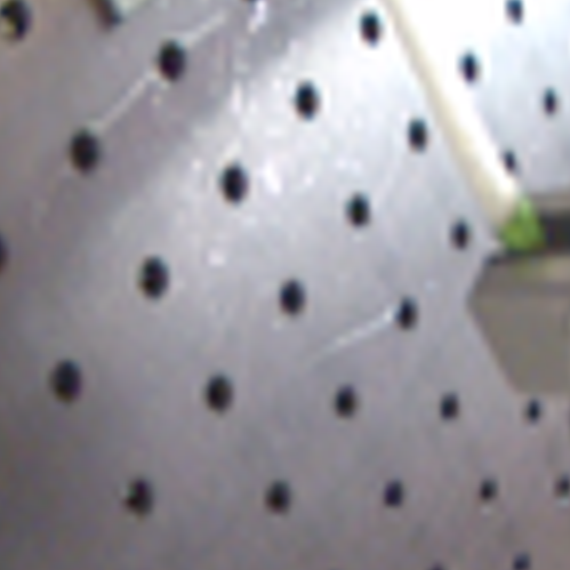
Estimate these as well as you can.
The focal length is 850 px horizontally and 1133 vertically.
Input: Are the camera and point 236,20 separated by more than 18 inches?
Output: no
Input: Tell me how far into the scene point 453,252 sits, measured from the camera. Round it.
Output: Somewhere near 9 inches.
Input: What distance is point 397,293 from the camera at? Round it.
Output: Around 8 inches.
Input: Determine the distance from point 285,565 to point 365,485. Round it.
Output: Just about 1 inch.
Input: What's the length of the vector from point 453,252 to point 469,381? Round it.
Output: Straight line: 1 inch.
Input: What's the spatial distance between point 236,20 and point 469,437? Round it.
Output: My estimate is 4 inches.
